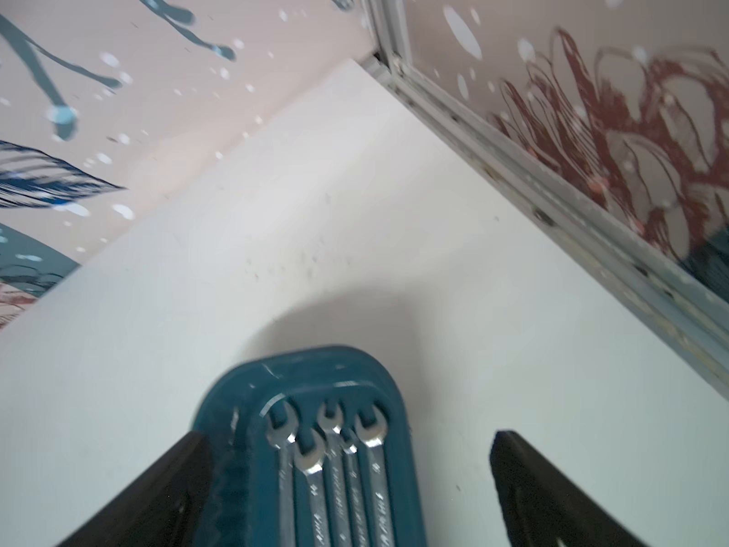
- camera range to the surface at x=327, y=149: 39.3cm
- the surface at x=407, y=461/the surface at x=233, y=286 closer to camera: The surface at x=407, y=461
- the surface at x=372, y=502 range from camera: 22.5cm
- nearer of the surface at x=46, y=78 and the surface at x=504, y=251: The surface at x=504, y=251
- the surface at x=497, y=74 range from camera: 31.2cm
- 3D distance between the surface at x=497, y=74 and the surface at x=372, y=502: 37.3cm
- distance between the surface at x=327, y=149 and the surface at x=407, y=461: 33.2cm
